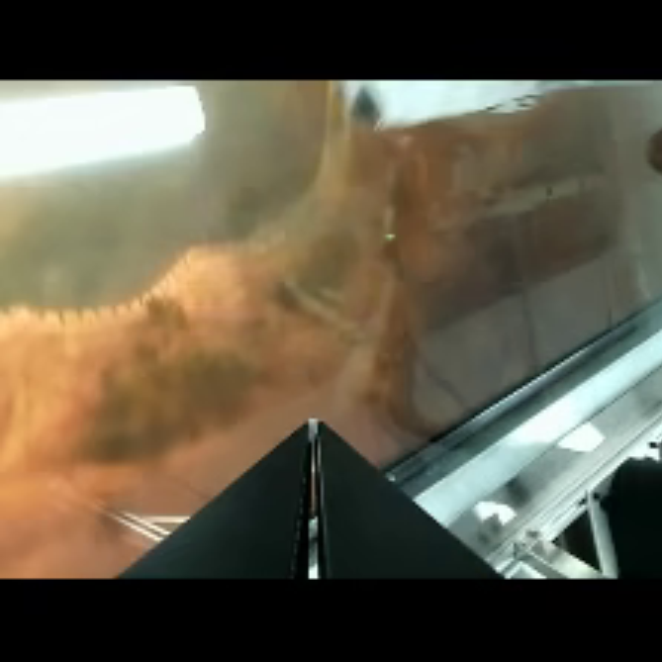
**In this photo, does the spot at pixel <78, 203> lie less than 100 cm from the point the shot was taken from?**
yes

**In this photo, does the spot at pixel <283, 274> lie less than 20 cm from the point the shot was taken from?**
no

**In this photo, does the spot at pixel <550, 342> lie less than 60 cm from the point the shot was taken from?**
no

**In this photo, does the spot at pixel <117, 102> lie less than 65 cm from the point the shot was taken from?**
yes

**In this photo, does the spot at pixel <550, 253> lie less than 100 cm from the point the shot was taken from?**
yes

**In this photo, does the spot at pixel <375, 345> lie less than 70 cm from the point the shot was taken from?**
yes

